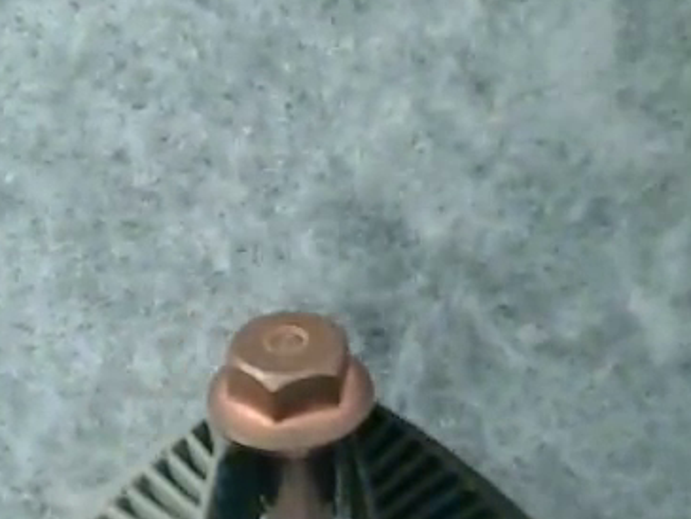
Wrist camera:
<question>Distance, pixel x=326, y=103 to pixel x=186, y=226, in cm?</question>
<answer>3.0 centimetres</answer>
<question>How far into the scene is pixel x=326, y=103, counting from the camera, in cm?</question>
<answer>13.7 centimetres</answer>
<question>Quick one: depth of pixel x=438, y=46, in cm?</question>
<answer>13.5 centimetres</answer>
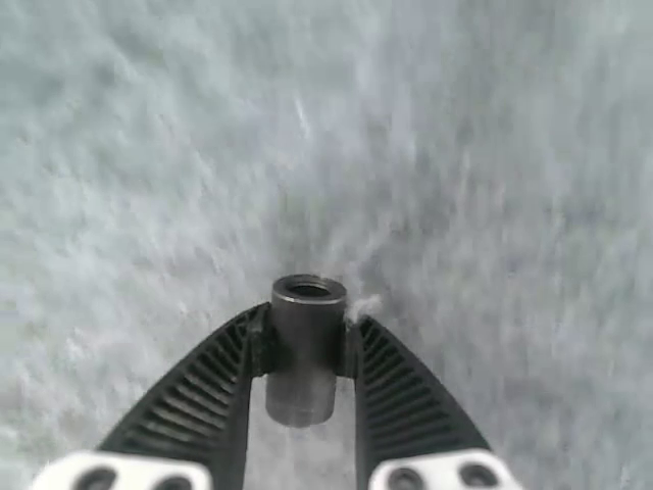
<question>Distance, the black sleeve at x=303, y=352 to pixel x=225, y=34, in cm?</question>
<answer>8.6 centimetres</answer>
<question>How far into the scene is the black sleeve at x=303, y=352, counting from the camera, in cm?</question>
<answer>11.5 centimetres</answer>
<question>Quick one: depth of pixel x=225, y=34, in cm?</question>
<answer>12.4 centimetres</answer>
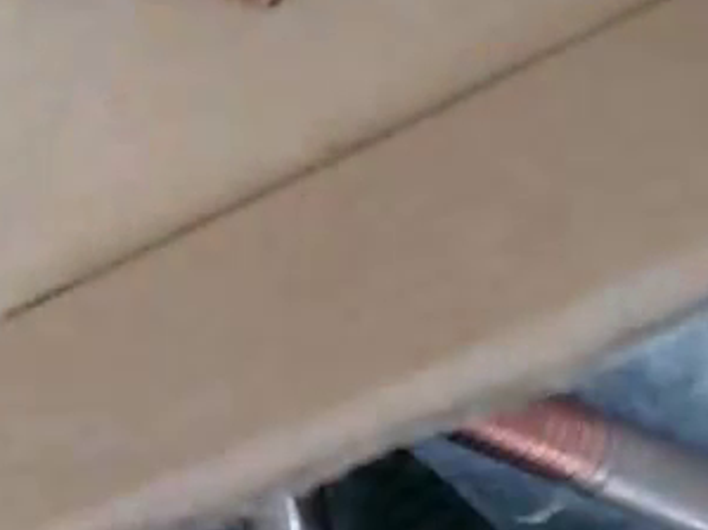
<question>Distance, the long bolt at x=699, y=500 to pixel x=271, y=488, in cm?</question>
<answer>6.2 centimetres</answer>
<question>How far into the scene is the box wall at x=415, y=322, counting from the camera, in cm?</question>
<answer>8.8 centimetres</answer>
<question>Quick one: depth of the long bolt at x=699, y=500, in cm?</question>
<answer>12.6 centimetres</answer>
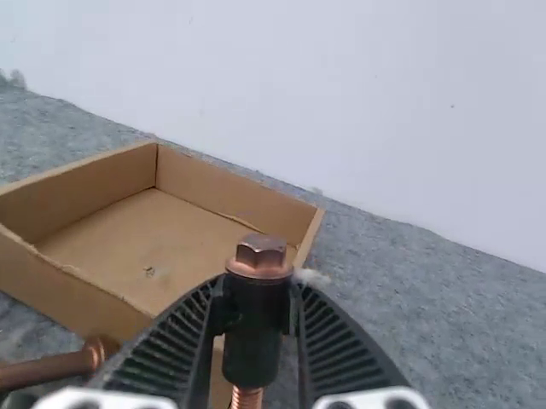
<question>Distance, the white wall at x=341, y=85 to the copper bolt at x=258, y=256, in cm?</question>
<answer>30.1 centimetres</answer>
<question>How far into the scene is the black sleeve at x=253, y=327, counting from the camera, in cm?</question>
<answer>11.3 centimetres</answer>
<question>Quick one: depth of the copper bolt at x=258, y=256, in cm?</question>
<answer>10.9 centimetres</answer>
